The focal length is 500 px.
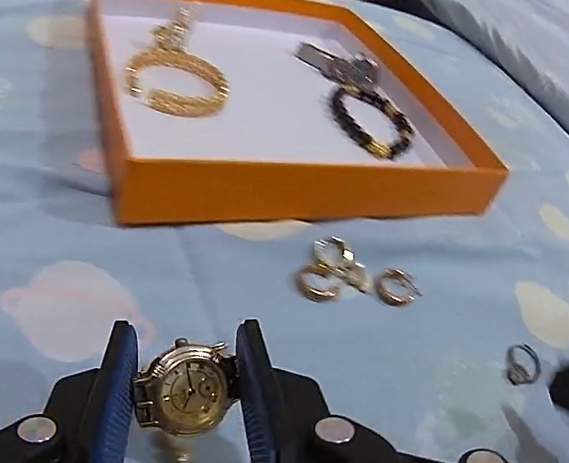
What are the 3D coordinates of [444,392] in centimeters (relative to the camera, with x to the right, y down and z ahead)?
(6.5, 6.3, 18.7)

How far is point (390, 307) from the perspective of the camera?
0.686 ft

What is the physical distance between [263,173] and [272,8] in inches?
8.55

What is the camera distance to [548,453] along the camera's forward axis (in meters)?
0.18

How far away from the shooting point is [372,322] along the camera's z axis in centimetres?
20.0

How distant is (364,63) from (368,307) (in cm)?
19.6

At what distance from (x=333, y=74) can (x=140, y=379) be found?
0.28 metres

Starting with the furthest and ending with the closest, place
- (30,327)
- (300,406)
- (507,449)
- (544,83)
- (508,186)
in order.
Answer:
(544,83) > (508,186) > (507,449) > (30,327) > (300,406)

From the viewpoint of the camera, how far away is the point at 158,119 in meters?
0.24

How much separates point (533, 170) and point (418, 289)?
0.20 metres

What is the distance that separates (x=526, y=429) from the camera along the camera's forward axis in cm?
18.6

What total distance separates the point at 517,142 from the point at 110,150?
0.32 meters

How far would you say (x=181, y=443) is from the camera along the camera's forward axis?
14.1 centimetres

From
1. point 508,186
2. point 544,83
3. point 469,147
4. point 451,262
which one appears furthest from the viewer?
point 544,83

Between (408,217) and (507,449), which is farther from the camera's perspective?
(408,217)

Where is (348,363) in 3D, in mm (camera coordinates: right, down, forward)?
(25, 49, 182)

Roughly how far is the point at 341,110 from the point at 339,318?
14.8 cm

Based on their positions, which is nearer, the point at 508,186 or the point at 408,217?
the point at 408,217

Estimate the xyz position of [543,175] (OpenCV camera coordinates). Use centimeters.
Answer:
(20.5, -4.0, 35.6)

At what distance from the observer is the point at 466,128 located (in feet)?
0.94

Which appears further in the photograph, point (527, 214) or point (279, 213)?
point (527, 214)

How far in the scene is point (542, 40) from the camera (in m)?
0.56

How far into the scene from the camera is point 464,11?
1.780ft
